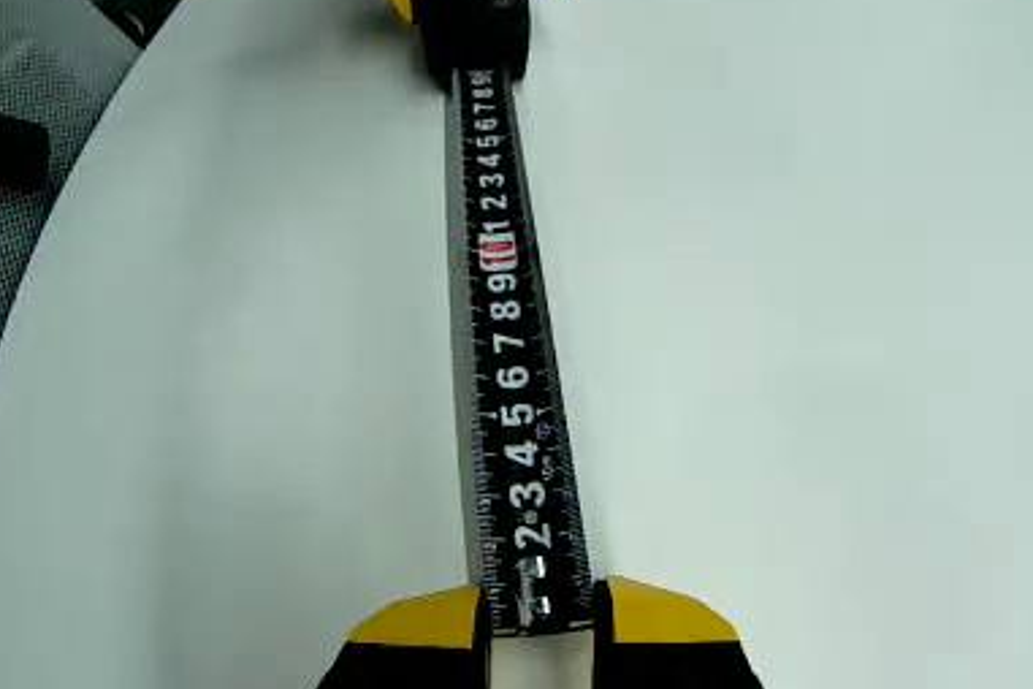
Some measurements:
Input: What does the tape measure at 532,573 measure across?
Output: 2.5 cm
